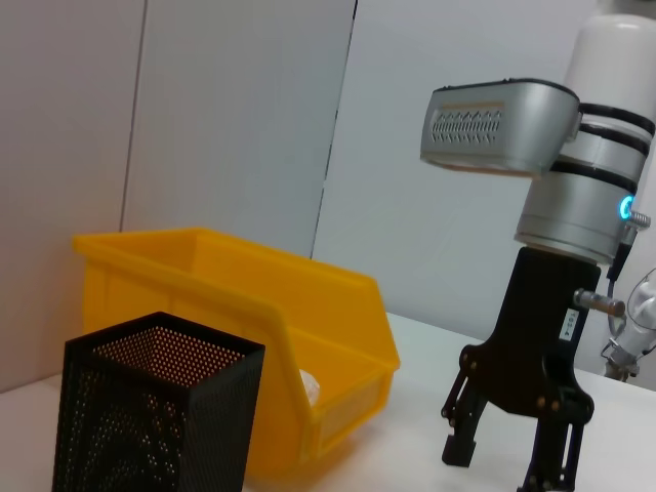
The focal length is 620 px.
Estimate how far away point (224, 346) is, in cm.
34.0
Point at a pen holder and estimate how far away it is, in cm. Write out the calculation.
Position in the image: (155, 420)
Endpoints: (60, 398), (253, 415)
Size in the image = √((253 - 60)² + (415 - 398)²) = 194 px
True size ≈ 9.5 cm
Distance from the camera = focal length · true size / size in the image = 620 · 9.5 / 194 = 30.4 cm
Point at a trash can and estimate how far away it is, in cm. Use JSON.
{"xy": [237, 309], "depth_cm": 38.9}
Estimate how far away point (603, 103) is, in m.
0.327
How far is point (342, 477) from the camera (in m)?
0.424
